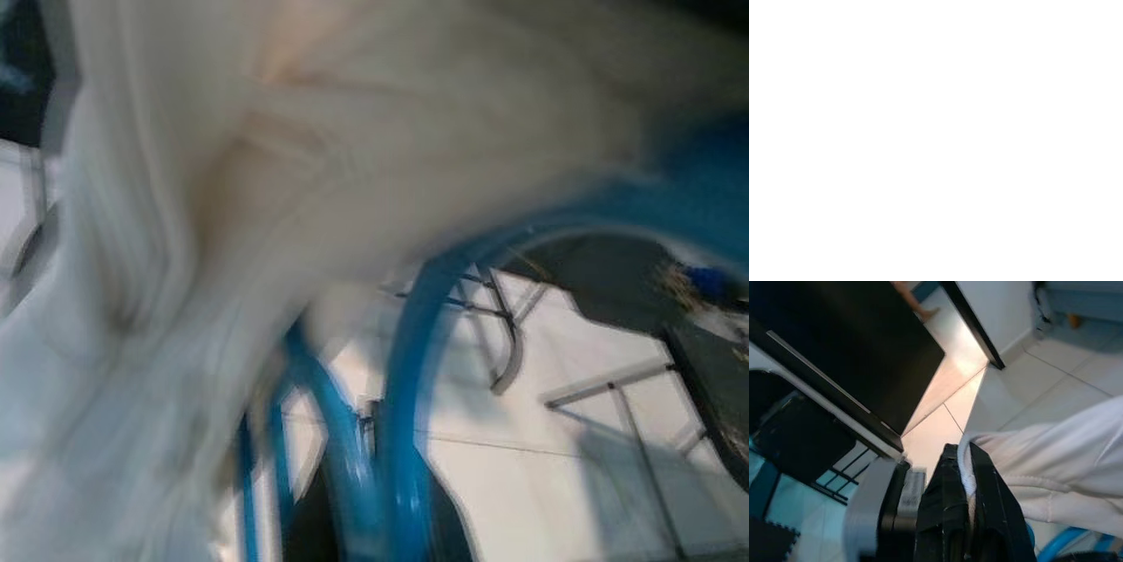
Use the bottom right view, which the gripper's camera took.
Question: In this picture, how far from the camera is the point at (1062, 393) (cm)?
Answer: 95.1

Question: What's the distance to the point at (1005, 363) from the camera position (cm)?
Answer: 120.8

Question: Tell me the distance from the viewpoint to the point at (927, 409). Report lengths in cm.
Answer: 141.2

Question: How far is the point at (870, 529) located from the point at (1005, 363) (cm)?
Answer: 121.4

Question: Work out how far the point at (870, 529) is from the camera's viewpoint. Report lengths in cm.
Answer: 9.7

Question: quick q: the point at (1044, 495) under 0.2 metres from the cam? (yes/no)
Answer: yes

